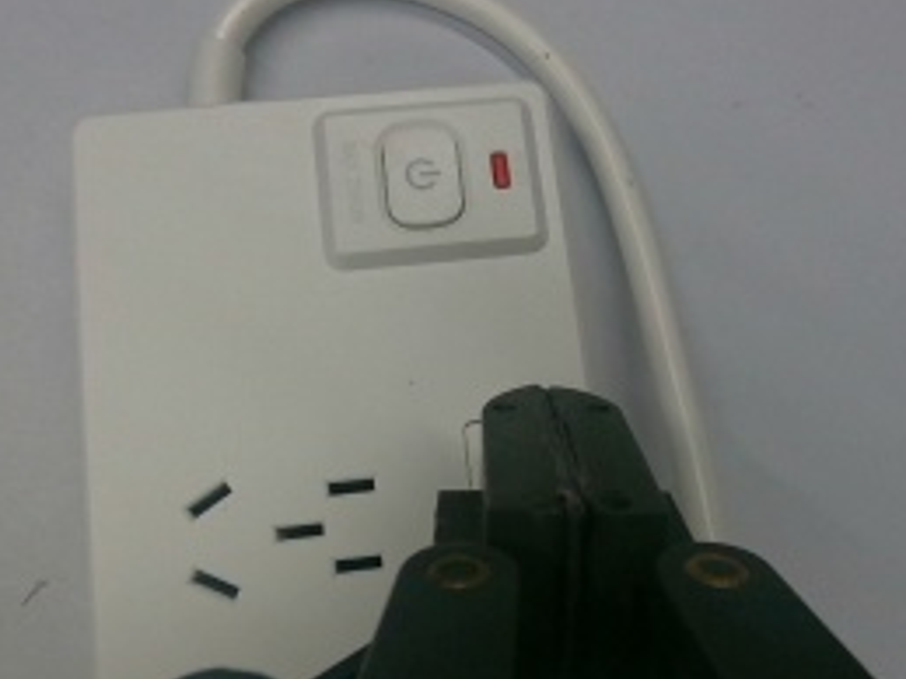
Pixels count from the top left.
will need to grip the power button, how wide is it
About 0.5 inches across.
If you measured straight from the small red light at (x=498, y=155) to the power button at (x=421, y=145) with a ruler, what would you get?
Best guess: 0.5 inches.
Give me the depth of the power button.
5.2 inches, roughly.
